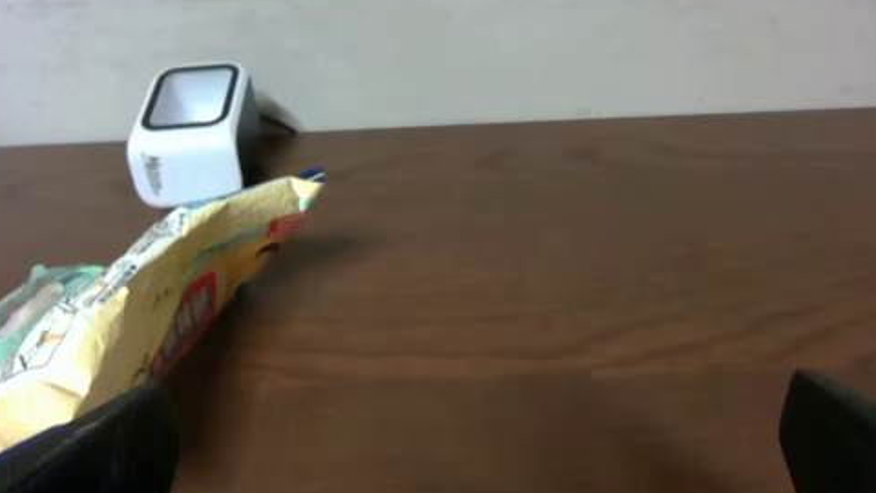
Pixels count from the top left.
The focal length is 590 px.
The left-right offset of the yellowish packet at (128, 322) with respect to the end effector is 15 cm to the left.
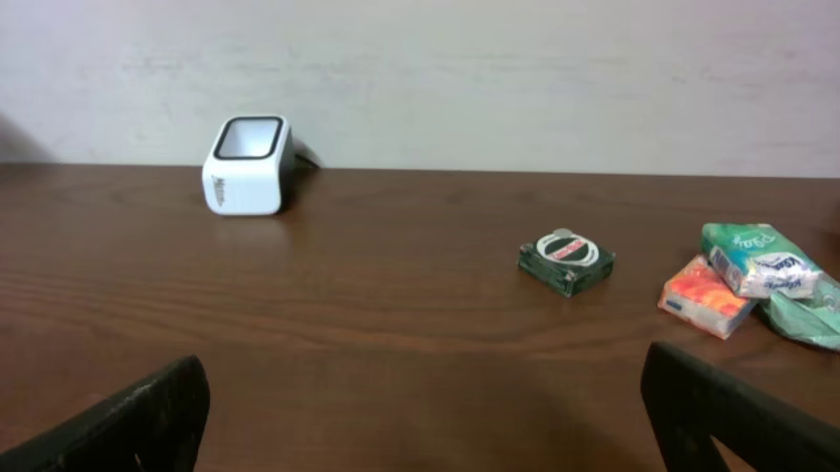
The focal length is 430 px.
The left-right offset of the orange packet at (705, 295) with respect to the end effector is 23 cm to the right.
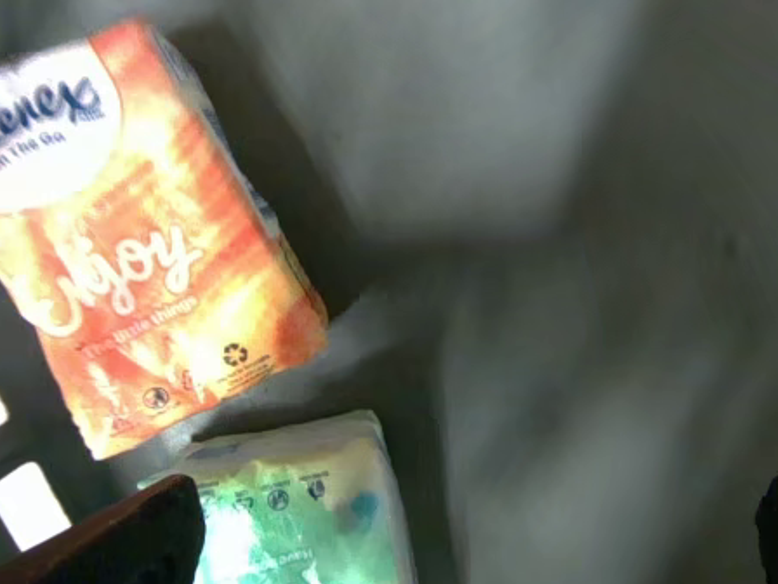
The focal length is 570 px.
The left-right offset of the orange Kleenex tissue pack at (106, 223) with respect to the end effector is 7 cm to the left.
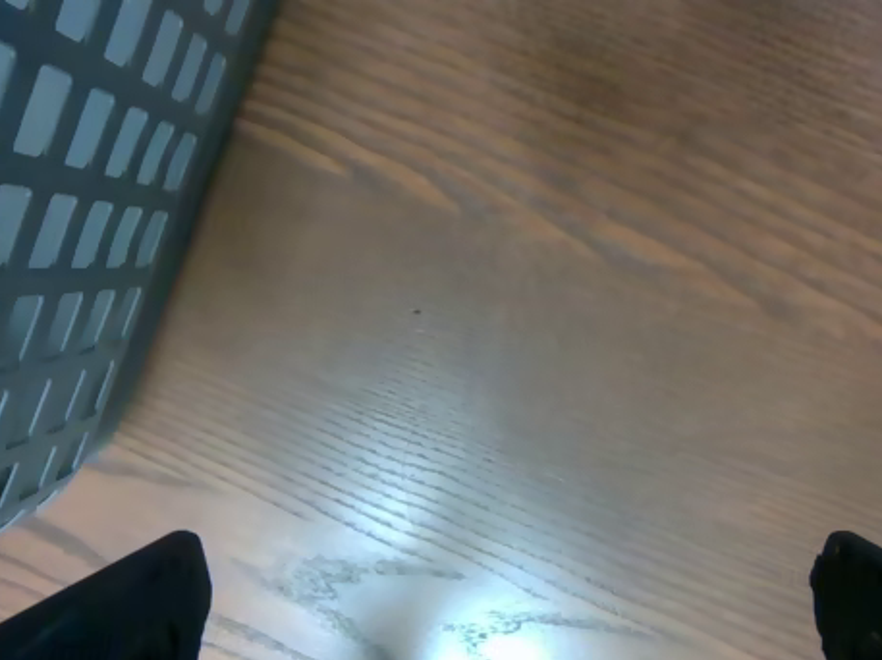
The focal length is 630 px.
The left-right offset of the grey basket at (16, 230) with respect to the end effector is 15 cm to the left.
